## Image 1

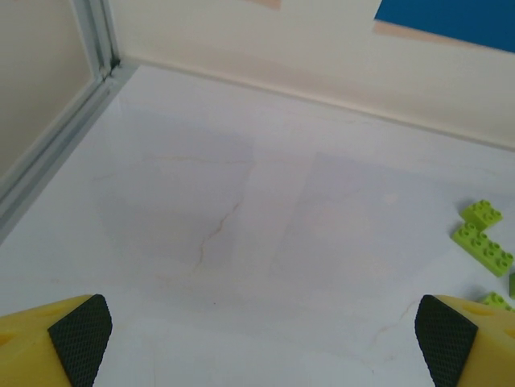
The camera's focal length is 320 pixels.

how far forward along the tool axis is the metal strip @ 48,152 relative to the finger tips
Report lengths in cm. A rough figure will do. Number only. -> 31
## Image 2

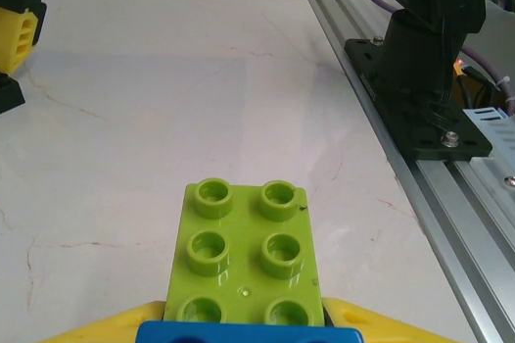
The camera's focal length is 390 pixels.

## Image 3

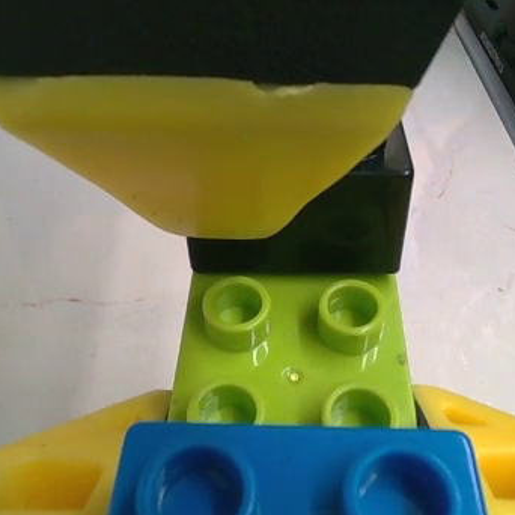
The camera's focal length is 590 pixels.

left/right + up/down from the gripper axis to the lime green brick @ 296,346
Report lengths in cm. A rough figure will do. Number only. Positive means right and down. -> 0, -2
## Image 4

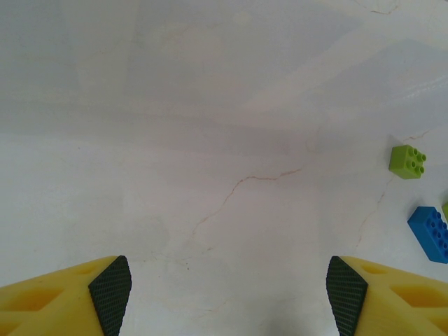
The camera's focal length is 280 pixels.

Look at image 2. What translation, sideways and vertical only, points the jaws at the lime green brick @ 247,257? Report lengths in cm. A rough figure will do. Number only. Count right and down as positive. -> 0, -2
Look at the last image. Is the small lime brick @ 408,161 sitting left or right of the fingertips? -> right
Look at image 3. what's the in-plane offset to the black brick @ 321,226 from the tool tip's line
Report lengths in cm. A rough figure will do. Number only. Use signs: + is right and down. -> 0, -3
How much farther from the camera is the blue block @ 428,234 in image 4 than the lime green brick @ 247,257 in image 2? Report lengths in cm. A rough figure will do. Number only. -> 24
